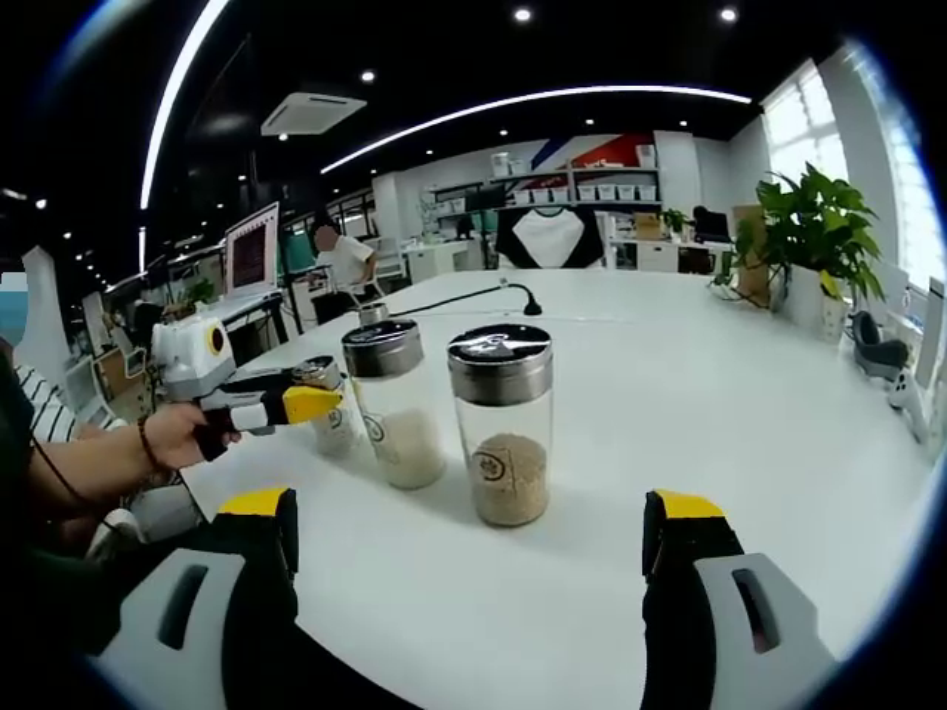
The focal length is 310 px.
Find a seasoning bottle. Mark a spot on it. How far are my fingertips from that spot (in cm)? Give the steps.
Where the fingertips would meet: pixel (496, 481), depth ≈ 12.8 cm
Seasoning bottle: pixel (500, 363), depth ≈ 14.0 cm
Ahead = object depth - fingertip depth = 14.0 - 12.8 = 1.2 cm
Right of the fingertips ≈ 0.2 cm
Down from the fingertips ≈ -5.1 cm
Straight-line distance = sqrt(ahead^2 + right^2 + down^2) = sqrt(1.2^2 + 0.2^2 + (-5.1)^2) = 5.2 cm
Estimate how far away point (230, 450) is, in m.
0.28
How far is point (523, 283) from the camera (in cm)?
91.7
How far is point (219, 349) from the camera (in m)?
0.22
